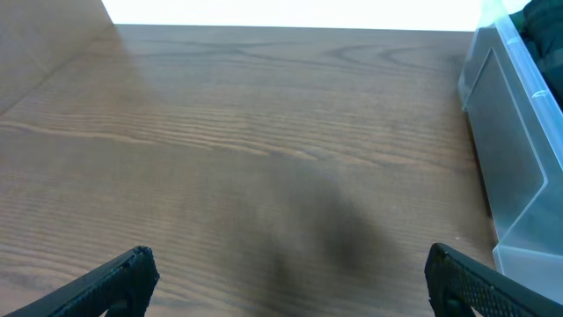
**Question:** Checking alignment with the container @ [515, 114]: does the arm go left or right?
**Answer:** Right for the container @ [515, 114].

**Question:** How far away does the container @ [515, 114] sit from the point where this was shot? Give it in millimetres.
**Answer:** Approximately 253 millimetres.

